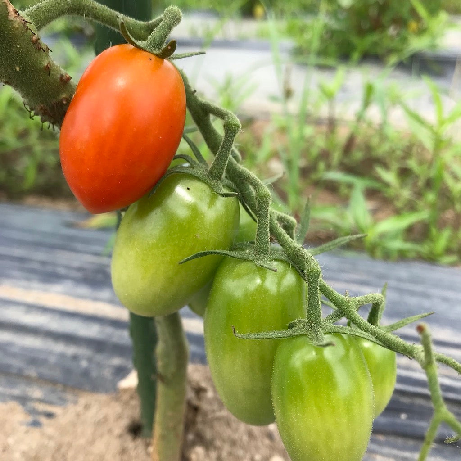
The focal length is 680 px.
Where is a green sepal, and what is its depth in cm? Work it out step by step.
Pixel: (271, 334)
Edge pixels: (235, 336), (305, 331)
Size in pixels = √((305 − 235)² + (336 − 331)²) = 70 px
Physical size ≈ 1.7 cm
Distance = focal length × physical size ÷ size in pixels = 680 × 1.7 ÷ 70 = 16.5 cm
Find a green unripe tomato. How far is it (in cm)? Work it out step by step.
Pixel: (249, 314)
Edge pixels: (238, 418), (257, 267)
Size in pixels = √((257 − 238)² + (418 − 267)²) = 152 px
Physical size ≈ 4.0 cm
Distance = focal length × physical size ÷ size in pixels = 680 × 4.0 ÷ 152 = 17.9 cm
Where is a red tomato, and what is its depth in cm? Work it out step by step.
Pixel: (121, 128)
Edge pixels: (91, 212), (148, 53)
Size in pixels = √((148 − 91)² + (212 − 53)²) = 169 px
Physical size ≈ 4.1 cm
Distance = focal length × physical size ÷ size in pixels = 680 × 4.1 ÷ 169 = 16.5 cm
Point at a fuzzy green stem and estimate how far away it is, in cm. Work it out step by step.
Pixel: (314, 305)
Edge pixels: (312, 268), (317, 342)
Size in pixels = √((317 − 312)² + (342 − 268)²) = 74 px
Physical size ≈ 1.8 cm
Distance = focal length × physical size ÷ size in pixels = 680 × 1.8 ÷ 74 = 16.5 cm
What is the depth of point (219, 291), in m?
0.18
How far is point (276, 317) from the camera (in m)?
0.17
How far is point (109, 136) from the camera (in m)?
0.16
